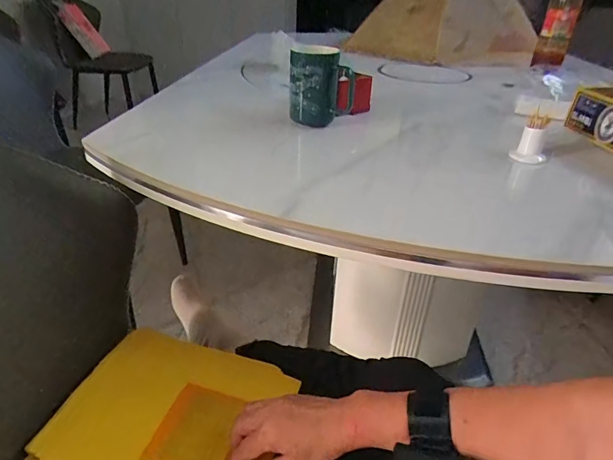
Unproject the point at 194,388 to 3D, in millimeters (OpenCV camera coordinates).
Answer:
(-138, 196, 520)

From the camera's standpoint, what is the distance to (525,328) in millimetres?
1369

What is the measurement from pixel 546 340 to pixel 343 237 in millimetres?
1257

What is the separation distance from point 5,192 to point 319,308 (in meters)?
1.070

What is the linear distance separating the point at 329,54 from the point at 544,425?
58.0 centimetres

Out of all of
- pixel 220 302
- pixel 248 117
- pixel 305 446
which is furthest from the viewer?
pixel 220 302

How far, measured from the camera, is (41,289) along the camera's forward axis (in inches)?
22.42

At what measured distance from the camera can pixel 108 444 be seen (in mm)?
453

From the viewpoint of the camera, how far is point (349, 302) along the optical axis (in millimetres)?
1228

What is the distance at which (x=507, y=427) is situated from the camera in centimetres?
34.3

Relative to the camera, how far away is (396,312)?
122.7 centimetres

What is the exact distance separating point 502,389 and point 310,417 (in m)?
0.175

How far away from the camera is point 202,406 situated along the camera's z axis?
506 mm

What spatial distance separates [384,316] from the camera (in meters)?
1.237

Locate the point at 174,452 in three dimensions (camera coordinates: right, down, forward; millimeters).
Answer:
(-143, 241, 457)

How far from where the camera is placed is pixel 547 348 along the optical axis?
4.574 feet

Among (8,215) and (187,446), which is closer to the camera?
(187,446)

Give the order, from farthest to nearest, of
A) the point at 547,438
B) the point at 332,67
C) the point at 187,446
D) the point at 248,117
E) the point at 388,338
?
the point at 388,338
the point at 248,117
the point at 332,67
the point at 187,446
the point at 547,438

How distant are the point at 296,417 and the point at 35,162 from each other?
43.2 centimetres

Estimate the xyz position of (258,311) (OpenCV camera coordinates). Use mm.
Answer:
(-172, 291, 1515)

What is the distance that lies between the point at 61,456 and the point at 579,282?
1.807ft

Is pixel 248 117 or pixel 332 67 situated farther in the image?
pixel 248 117

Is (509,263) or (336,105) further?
(336,105)
